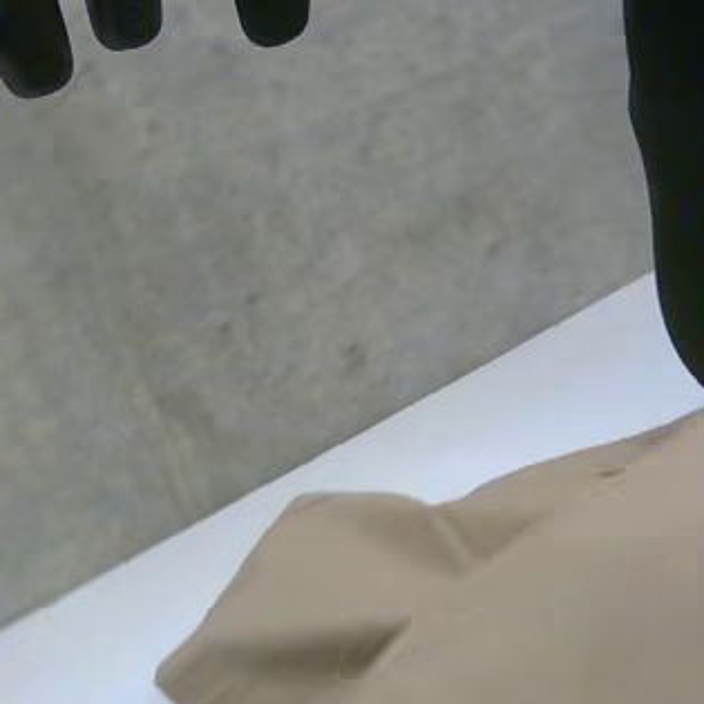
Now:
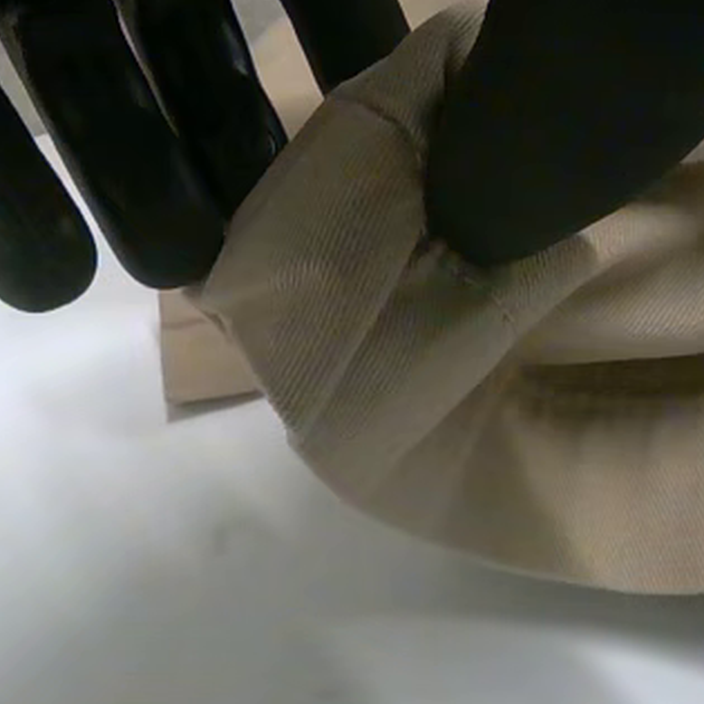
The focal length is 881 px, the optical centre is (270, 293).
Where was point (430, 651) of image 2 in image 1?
out of view
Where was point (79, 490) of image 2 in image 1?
out of view
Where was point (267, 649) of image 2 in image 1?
out of view
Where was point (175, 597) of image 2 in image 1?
out of view
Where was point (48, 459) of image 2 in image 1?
out of view
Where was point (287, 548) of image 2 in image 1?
out of view
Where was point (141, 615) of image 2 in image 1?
out of view
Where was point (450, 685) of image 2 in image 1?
out of view
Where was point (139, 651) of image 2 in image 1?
out of view
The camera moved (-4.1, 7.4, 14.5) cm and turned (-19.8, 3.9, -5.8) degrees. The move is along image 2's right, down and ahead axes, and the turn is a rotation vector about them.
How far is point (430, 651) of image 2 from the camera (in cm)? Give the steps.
In image 1: out of view, so can't triangulate
Estimated depth ≈ 15.5 cm
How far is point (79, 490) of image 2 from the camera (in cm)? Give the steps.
In image 1: out of view, so can't triangulate
Estimated depth ≈ 22.6 cm
